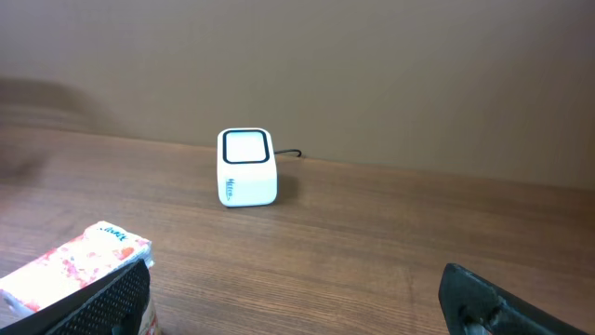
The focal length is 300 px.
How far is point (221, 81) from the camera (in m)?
0.611
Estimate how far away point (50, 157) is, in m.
0.604
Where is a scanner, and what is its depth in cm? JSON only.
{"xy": [247, 167], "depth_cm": 45.2}
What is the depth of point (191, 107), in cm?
65.0
